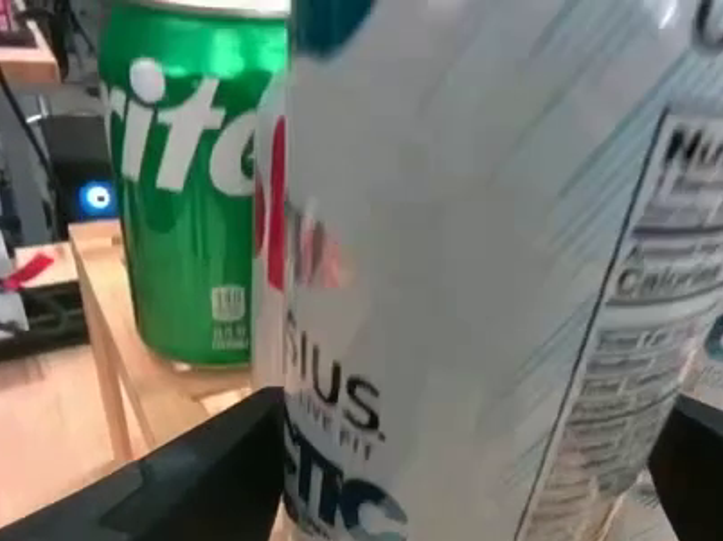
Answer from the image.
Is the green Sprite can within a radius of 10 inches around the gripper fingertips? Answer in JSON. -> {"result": true}
